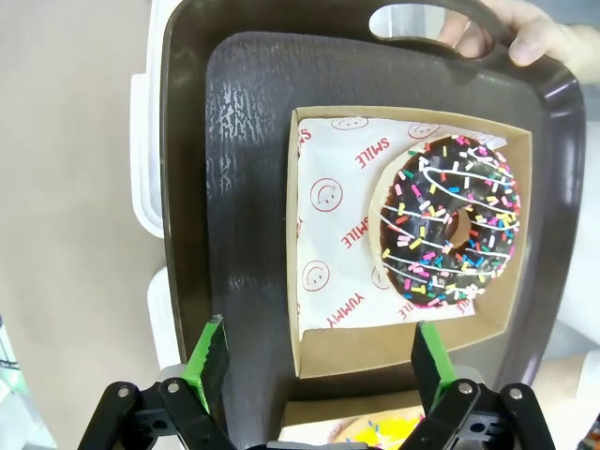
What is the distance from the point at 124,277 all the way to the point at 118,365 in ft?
0.409

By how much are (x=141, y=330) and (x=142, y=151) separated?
0.208m

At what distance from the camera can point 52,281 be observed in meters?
0.340

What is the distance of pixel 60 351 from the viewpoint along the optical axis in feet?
1.184

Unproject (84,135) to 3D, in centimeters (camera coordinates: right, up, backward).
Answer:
(-22.1, 10.6, -30.9)

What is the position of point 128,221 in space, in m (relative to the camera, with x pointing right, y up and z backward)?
(-0.174, 0.014, -0.340)

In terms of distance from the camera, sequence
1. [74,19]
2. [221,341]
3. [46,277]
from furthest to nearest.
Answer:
[46,277]
[74,19]
[221,341]

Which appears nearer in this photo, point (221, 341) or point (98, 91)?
point (221, 341)

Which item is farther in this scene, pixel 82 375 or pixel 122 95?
pixel 82 375

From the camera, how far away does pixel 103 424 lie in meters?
0.077

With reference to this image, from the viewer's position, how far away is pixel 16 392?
0.459m

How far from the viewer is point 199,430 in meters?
0.078

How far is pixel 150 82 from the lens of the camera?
0.988 feet

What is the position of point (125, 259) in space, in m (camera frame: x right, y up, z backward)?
(-0.184, -0.027, -0.348)

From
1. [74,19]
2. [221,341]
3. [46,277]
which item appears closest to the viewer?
[221,341]

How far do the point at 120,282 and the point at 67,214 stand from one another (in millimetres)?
99

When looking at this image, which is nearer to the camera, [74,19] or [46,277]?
[74,19]

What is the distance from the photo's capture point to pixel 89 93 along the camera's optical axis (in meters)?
0.299

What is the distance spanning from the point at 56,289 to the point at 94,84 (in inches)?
9.50

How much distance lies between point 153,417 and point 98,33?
375 millimetres

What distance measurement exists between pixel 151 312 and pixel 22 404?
459mm

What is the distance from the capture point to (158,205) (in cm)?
33.8

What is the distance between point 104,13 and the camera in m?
0.277
